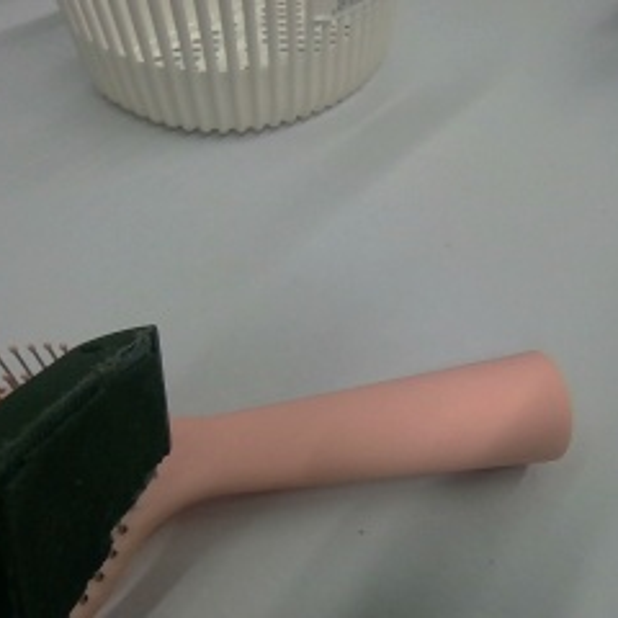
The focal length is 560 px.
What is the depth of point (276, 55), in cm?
21.1
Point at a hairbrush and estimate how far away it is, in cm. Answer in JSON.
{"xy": [475, 418], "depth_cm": 14.3}
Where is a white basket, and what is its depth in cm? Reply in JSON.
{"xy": [212, 65], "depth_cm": 20.6}
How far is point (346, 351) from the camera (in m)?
0.182
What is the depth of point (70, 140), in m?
0.227
